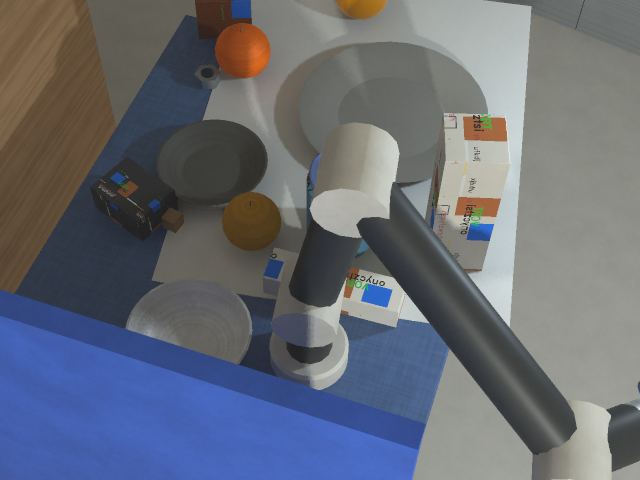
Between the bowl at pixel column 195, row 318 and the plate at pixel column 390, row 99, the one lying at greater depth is the plate.
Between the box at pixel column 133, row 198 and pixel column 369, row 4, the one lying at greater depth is pixel column 369, row 4.
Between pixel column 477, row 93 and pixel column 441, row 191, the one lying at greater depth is pixel column 477, row 93.
